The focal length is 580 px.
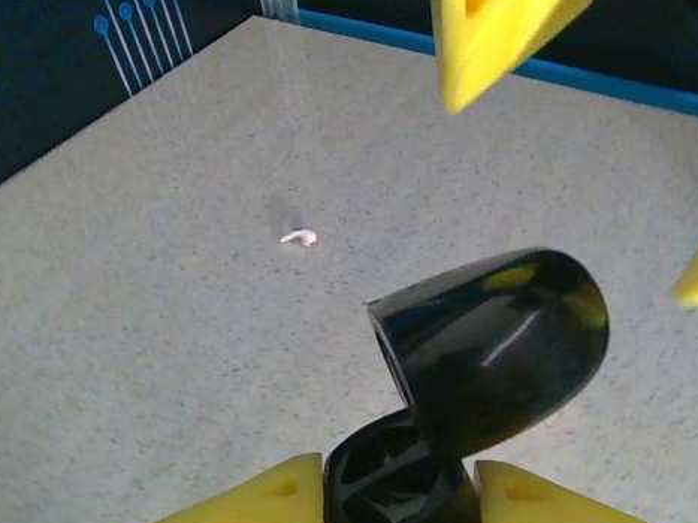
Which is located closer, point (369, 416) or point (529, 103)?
point (369, 416)

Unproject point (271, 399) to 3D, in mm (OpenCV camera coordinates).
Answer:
(-55, 99, 418)

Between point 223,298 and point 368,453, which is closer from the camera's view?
point 368,453

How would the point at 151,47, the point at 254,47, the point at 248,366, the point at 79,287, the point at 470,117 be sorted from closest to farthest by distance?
the point at 248,366
the point at 79,287
the point at 470,117
the point at 151,47
the point at 254,47

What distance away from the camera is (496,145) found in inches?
23.57

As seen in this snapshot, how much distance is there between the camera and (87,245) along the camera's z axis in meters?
0.55

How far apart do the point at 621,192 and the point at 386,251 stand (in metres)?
0.23

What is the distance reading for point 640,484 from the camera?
1.137 ft

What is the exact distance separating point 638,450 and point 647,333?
0.325ft

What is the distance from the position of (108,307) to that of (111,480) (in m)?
0.16

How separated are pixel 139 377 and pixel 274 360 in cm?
10.0

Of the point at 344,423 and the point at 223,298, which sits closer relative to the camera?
the point at 344,423

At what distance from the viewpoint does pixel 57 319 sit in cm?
49.2

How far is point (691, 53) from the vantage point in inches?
24.51

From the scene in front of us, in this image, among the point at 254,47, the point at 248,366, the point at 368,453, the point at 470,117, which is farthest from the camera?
the point at 254,47

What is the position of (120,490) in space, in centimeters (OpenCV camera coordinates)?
(-14.8, 14.9, 38.3)

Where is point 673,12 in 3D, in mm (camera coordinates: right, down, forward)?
(351, -270, 607)

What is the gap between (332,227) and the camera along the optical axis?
21.13 inches

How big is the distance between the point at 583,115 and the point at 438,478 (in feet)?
2.08

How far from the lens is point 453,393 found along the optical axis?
6.4cm

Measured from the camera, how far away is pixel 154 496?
1.239 ft

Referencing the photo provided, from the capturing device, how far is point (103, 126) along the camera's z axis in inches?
27.05

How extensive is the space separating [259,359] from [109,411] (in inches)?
4.34
